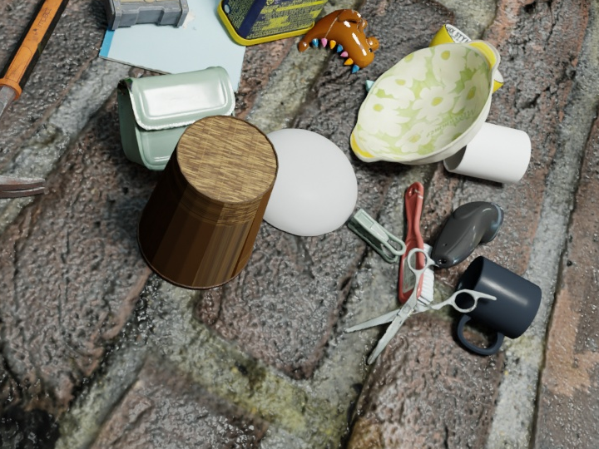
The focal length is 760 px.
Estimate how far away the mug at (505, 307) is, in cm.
89.8
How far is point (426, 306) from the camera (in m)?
0.85
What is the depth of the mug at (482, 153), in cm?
103.3
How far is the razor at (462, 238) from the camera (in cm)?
93.6
